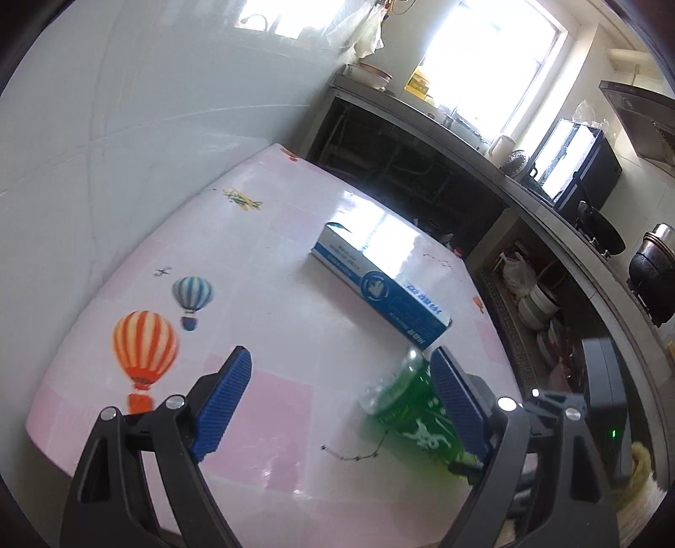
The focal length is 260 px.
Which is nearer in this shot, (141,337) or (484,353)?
(141,337)

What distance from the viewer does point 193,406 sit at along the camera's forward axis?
0.224 ft

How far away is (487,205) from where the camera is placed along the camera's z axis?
133.4 cm

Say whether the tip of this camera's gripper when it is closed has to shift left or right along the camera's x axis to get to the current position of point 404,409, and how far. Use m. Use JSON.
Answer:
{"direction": "right", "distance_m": 0.052}

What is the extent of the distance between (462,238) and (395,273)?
4.269ft

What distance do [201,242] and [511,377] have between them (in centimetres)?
51.4

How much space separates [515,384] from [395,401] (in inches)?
12.85

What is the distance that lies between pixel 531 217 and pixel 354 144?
43.31 inches

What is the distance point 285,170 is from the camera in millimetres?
513

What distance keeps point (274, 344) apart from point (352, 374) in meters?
0.08

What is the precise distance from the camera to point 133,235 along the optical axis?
9.56 inches

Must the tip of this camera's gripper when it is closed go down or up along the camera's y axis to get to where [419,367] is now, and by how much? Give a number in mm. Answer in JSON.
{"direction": "down", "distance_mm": 28}

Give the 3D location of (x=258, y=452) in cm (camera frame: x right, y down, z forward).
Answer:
(-5.7, 12.1, 15.1)

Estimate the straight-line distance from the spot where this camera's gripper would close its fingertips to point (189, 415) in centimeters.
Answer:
8.1

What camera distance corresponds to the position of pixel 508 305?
886 millimetres

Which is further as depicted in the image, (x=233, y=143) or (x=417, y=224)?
(x=417, y=224)

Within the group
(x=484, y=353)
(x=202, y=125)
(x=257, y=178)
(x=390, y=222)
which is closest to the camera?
(x=202, y=125)

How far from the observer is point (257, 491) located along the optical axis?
0.423ft

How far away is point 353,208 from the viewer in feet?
1.71

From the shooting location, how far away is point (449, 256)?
23.71 inches

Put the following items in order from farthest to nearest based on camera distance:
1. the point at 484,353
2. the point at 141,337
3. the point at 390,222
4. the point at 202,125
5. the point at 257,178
the point at 390,222
the point at 257,178
the point at 484,353
the point at 202,125
the point at 141,337

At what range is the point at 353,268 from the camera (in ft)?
1.06

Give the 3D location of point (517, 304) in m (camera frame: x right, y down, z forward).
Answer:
(0.769, 0.089, 0.923)

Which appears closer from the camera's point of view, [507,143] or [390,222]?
[390,222]

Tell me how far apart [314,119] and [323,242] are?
3.224 feet

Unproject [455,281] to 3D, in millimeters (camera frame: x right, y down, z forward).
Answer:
(247, -6, 509)

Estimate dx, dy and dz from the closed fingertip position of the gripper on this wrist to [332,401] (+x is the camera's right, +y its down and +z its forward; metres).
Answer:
(-0.005, 0.067, 0.080)
